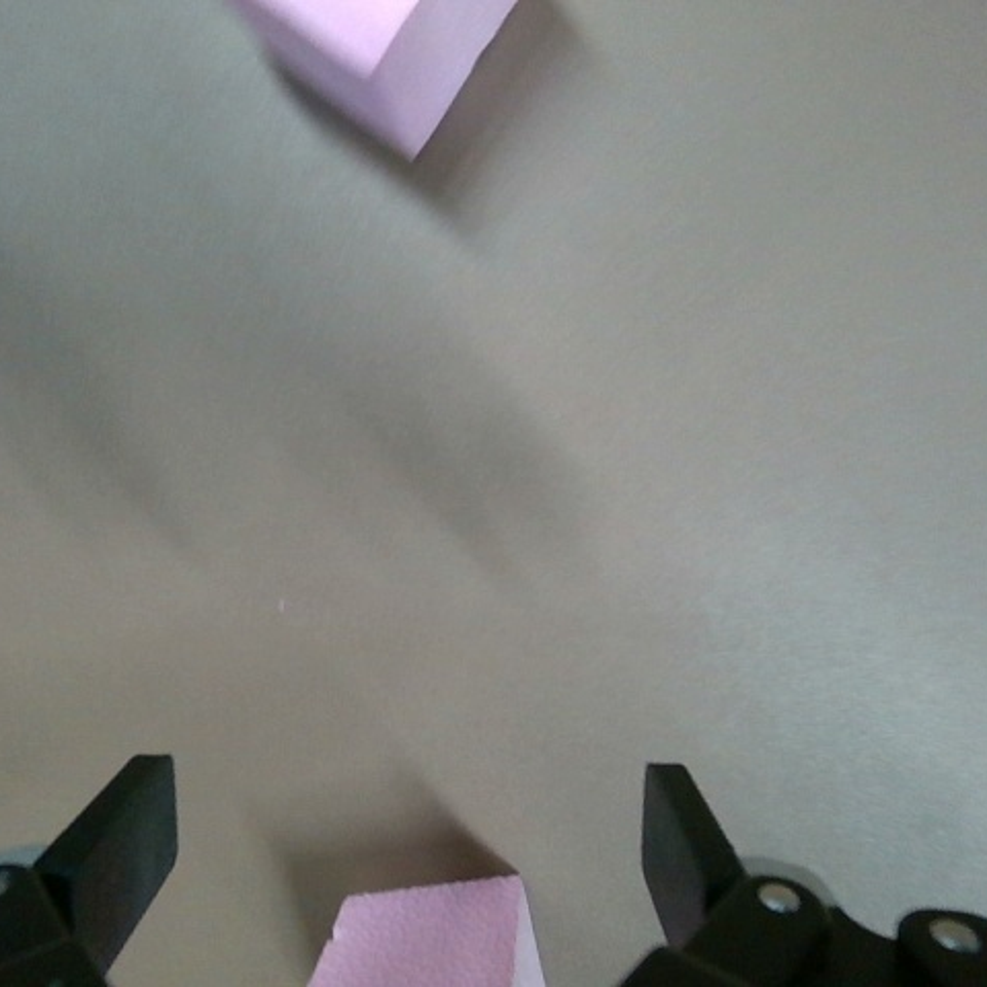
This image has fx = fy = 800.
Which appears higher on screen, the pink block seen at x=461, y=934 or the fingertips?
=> the fingertips
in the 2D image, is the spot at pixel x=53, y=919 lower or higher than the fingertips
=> lower
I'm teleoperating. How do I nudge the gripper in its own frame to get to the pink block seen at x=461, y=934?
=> 0.010 meters to the right, 0.071 meters down, 0.063 meters forward
